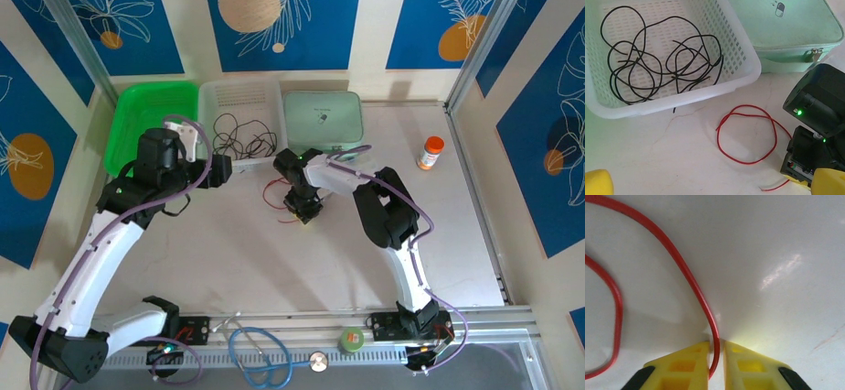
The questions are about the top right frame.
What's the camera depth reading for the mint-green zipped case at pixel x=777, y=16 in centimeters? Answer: Approx. 46.0cm
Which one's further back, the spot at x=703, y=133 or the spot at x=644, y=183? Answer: The spot at x=703, y=133
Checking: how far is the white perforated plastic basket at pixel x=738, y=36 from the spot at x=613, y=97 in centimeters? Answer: Approx. 23.4cm
